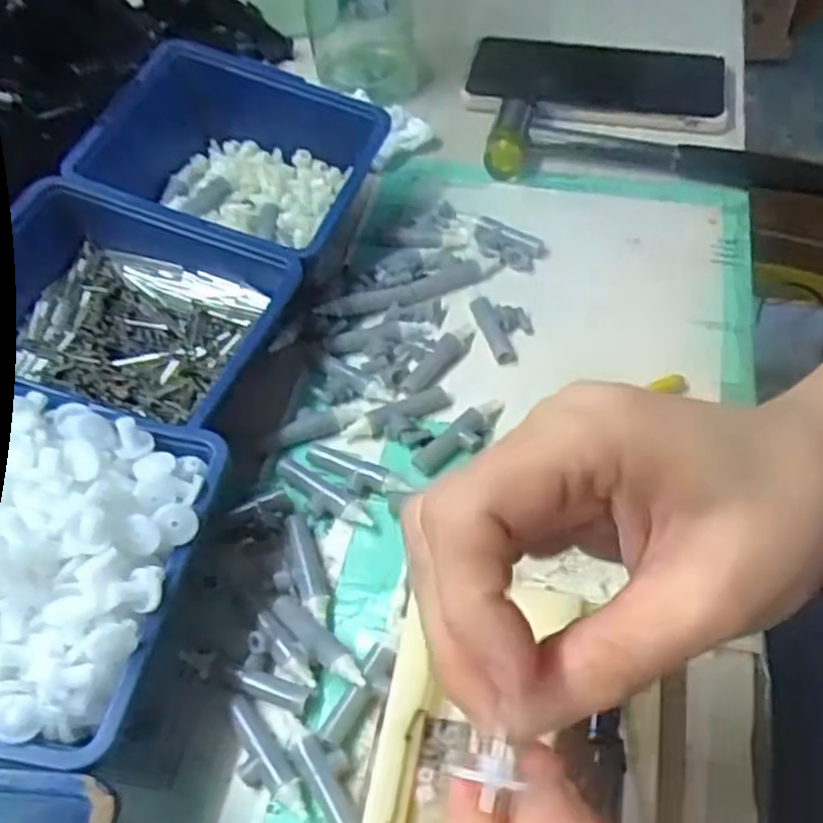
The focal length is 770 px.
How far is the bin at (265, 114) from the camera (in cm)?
38.5
